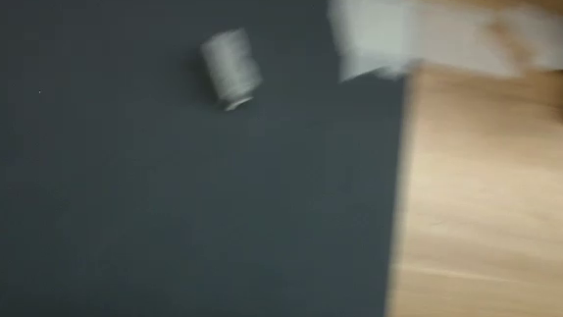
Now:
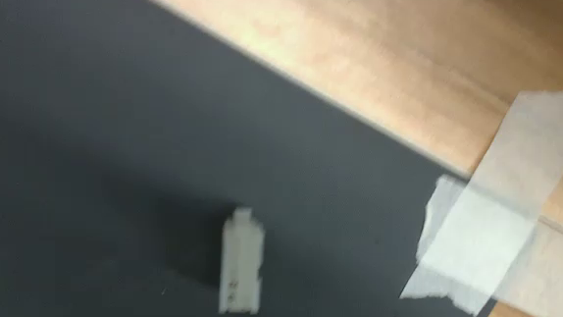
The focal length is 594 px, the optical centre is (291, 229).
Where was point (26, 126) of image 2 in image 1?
[49, 18]
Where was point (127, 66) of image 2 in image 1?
out of view
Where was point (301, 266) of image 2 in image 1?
[265, 68]
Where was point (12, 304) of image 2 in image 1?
[75, 148]
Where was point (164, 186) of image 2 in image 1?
[152, 36]
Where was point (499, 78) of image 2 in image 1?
out of view
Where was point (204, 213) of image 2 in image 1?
[185, 48]
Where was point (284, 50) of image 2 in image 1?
out of view
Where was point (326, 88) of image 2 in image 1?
out of view
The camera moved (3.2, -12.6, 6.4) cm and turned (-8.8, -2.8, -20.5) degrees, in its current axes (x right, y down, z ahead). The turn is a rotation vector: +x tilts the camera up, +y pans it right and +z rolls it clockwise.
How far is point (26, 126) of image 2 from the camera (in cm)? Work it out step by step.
In image 1: (49, 18)
Lens distortion: small
With the camera's turn undone = (49, 18) rotated by (8.8, 2.8, 20.5) degrees = (175, -159)
Parallax in y = -159 - 126 = -285 px
Pixels from centre = -159 - 229 = -388 px
Depth = (focal length * move down - pixels from centre * move ahead) / parallax = (594 * (-12.6) - (-388) * 6.4) / (-285) = (-7484.4 - (-2483.2)) / (-285) = -5001.2 / (-285) = 17.5 cm
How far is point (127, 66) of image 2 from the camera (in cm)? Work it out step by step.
In image 1: out of view, so can't triangulate
Depth: about 17.8 cm
